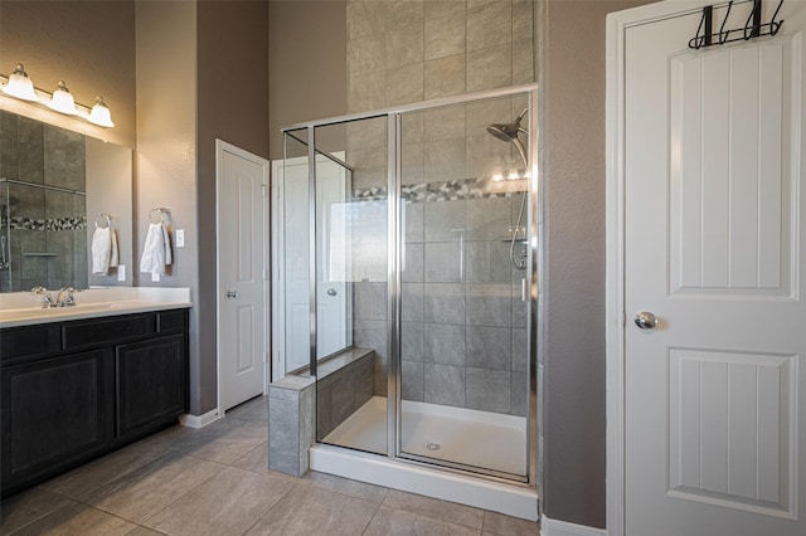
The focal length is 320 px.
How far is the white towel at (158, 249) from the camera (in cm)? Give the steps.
Edges: (164, 224), (153, 275)
Actual size ≈ 38.9 cm
Size in the image = √((164 − 153)² + (275 − 224)²) = 52 px
Distance = focal length × actual size / size in the image = 320 × 38.9 / 52 = 239.4 cm
